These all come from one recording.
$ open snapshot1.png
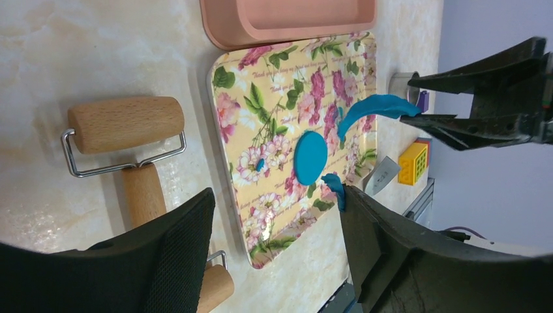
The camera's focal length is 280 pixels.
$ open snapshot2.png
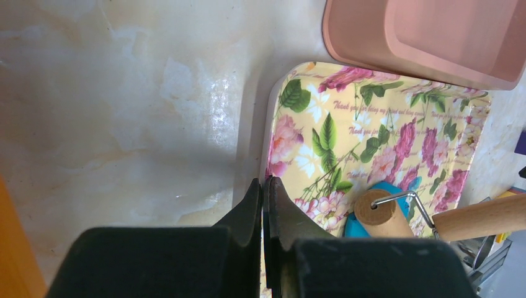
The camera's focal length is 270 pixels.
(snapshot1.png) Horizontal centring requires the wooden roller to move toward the right.
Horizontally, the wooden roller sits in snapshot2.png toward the right.
